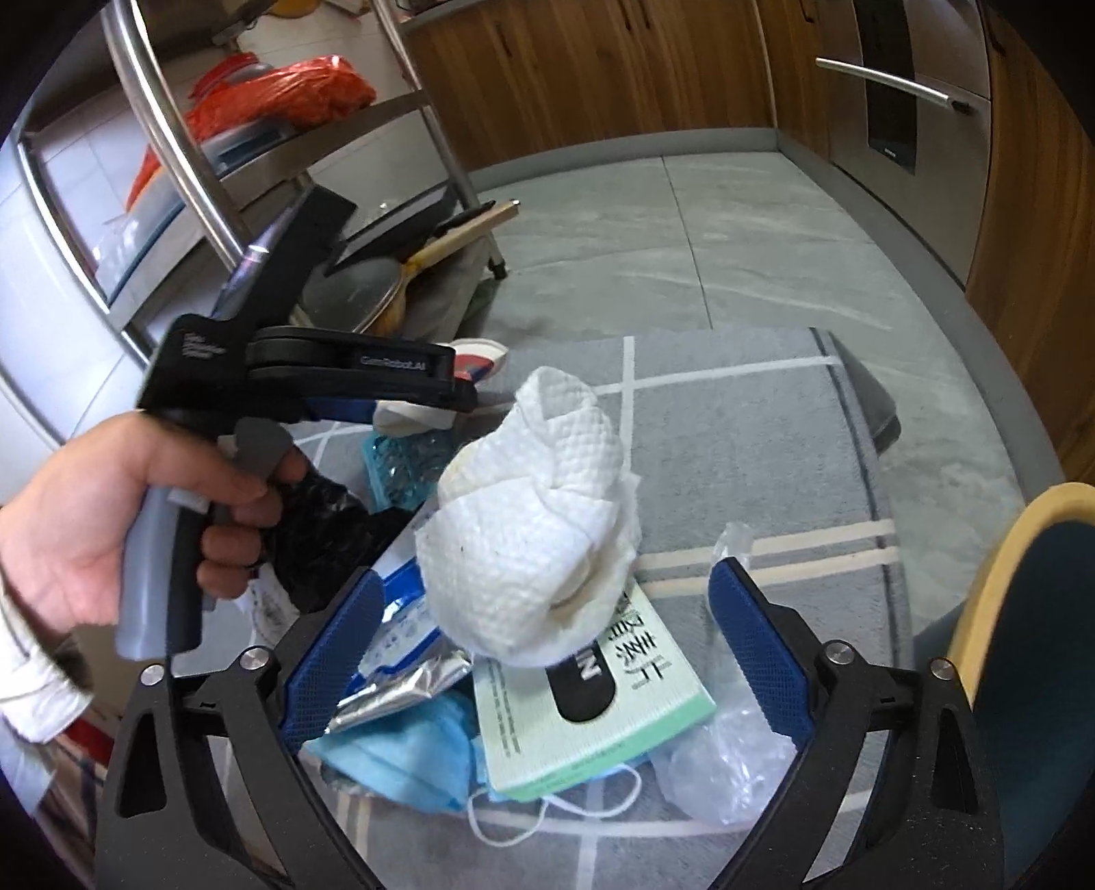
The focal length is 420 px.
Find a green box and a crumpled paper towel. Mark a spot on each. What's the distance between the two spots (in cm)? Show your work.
Green box: at (596, 692), depth ≈ 10.9 cm
Crumpled paper towel: at (534, 541), depth ≈ 11.5 cm
Offset in the image plane ≈ 4.9 cm
Depth offset = 11.5 − 10.9 = 0.6 cm
Straight-line distance = √(offset in the image plane² + depth offset²) = √(4.9² + 0.6²) = 4.9 cm
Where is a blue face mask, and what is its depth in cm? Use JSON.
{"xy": [404, 747], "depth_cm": 12.1}
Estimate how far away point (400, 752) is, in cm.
11.9
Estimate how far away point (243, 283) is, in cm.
12.3
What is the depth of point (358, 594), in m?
0.09
